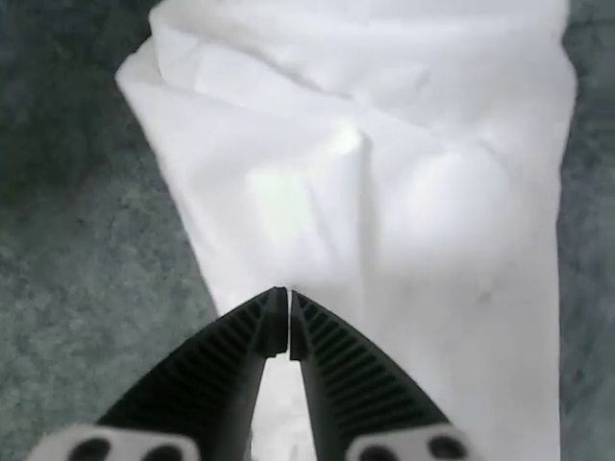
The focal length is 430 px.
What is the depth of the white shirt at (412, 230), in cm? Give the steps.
Physical span ≈ 12.5 cm
Endpoints: (186, 230), (555, 230)
Span in pixels = 555 − 186 = 369 px
Depth = focal length × physical span ÷ span in pixels = 430 × 12.5 ÷ 369 = 14.6 cm
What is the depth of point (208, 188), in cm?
13.6
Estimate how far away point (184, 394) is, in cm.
8.7
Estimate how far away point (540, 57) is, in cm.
12.6
